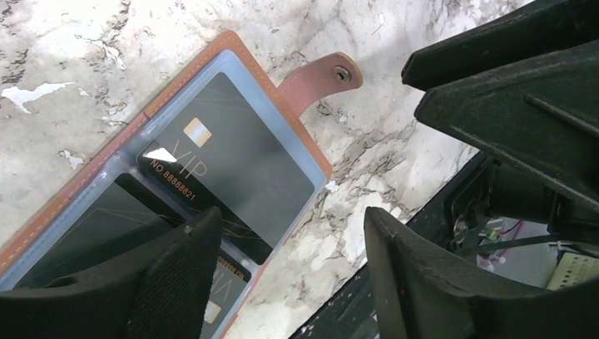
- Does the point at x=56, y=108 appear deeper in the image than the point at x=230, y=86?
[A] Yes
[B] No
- B
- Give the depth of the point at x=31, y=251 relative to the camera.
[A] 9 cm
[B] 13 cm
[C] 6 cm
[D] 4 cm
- B
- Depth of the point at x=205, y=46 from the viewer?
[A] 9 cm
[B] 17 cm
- B
